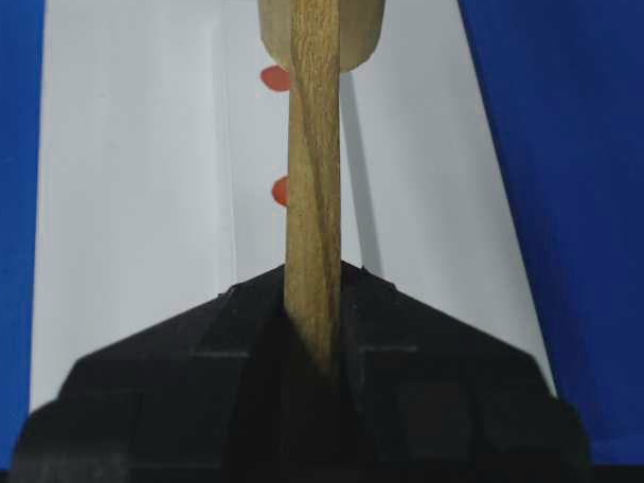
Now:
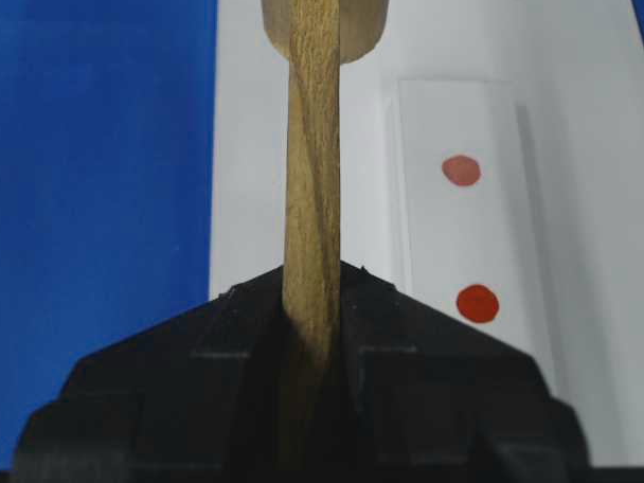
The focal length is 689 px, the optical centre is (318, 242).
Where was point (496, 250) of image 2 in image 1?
hidden
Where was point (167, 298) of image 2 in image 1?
[1, 207]
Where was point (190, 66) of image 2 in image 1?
out of view
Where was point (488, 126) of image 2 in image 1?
hidden
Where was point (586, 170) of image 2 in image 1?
[398, 84]
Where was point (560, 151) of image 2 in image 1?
[376, 69]
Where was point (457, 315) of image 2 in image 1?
[275, 205]
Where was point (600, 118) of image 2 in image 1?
[411, 40]
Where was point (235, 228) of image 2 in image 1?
[68, 141]
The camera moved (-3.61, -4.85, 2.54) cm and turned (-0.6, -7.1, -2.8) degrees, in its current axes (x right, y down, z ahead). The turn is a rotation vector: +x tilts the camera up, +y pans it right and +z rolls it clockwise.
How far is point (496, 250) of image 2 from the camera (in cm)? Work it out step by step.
In image 1: hidden, so can't triangulate
Depth ≈ 28.7 cm
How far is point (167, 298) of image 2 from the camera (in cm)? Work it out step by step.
In image 1: (1, 207)
Lens distortion: small
With the camera's turn undone = (1, 207) rotated by (0.6, 7.1, 2.8) degrees = (101, 189)
Disparity in y = 189 - 298 = -109 px
Pixels from centre = 189 - 242 = -53 px
Depth = (focal length × move down - pixels from centre × move ahead) / disparity = (689 × (-4.85) - (-53) × 2.54) / (-109) = (-3341.65 - (-134.62)) / (-109) = -3207.03 / (-109) = 29.4 cm
